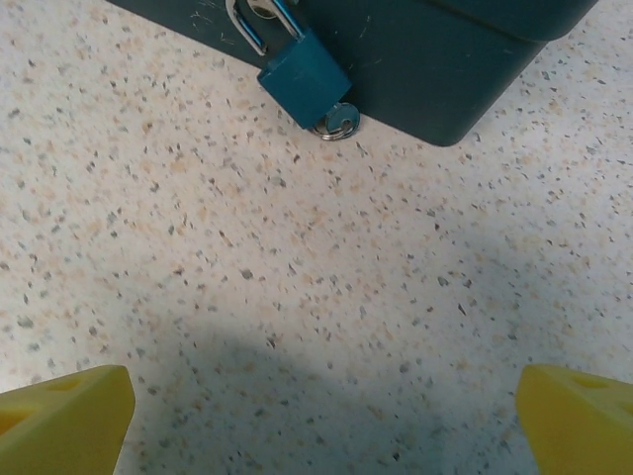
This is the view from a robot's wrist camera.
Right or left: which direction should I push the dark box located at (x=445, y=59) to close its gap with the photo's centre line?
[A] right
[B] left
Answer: [B] left
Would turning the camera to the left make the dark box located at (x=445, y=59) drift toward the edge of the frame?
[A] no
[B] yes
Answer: [B] yes
